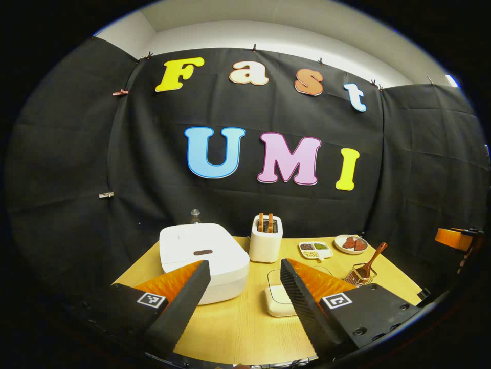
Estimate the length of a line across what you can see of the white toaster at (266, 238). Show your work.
True size ≈ 12.0 cm
Endpoints: (250, 236), (281, 240)
Apparent size = √((281 − 250)² + (240 − 236)²) = 31 px
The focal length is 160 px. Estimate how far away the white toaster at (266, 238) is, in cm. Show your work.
Depth = focal length × true size / apparent size = 160 × 12.0 / 31 = 61.9 cm
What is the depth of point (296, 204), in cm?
88.1
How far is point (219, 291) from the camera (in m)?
0.332
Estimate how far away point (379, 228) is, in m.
0.749
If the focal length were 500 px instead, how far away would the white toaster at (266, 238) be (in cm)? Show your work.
Depth = focal length × true size / apparent size = 500 × 12.0 / 31 = 193.5 cm
